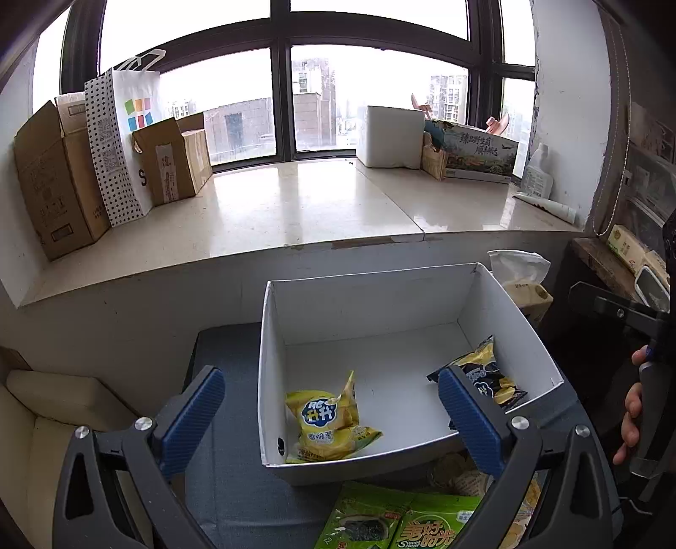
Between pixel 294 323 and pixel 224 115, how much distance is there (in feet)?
2.406

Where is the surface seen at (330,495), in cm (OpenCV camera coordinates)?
(-0.3, 21.8, 21.7)

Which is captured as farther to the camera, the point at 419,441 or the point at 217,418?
the point at 217,418

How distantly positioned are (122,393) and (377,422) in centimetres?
67.0

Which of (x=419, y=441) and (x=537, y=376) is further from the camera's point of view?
(x=419, y=441)

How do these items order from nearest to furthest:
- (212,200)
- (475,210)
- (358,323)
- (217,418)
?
1. (217,418)
2. (358,323)
3. (475,210)
4. (212,200)

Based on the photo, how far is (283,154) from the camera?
0.742 metres

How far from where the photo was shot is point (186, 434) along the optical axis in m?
0.070

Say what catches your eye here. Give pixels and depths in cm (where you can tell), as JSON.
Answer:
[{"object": "yellow snack bag", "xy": [327, 422], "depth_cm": 22.9}, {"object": "white open box", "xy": [372, 295], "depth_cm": 33.0}, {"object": "black-and-yellow chip bag", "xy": [485, 375], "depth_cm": 26.4}, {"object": "printed carton", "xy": [477, 156], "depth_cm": 58.5}, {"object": "dotted paper bag", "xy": [123, 143]}, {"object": "cream cushion", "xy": [50, 422]}]

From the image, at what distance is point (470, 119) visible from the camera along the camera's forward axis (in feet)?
2.433

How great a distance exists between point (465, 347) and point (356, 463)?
0.907 feet

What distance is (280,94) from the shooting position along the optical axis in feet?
1.993

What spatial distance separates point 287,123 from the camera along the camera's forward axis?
674 millimetres

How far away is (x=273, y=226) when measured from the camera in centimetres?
38.8

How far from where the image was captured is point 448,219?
41.1cm

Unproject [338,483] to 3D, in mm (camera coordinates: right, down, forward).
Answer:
(5, 209, 228)

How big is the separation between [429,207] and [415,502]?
45.8 centimetres

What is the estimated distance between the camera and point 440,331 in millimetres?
384
